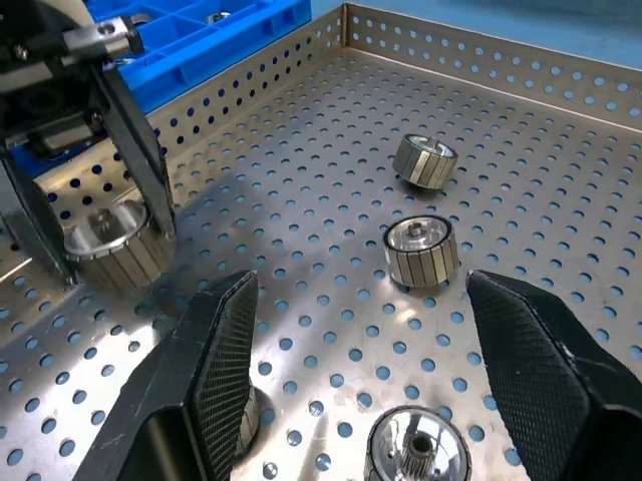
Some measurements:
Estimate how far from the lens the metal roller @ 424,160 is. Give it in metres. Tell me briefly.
Approximately 0.236 m.

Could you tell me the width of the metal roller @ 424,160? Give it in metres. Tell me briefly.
Close to 0.034 m.

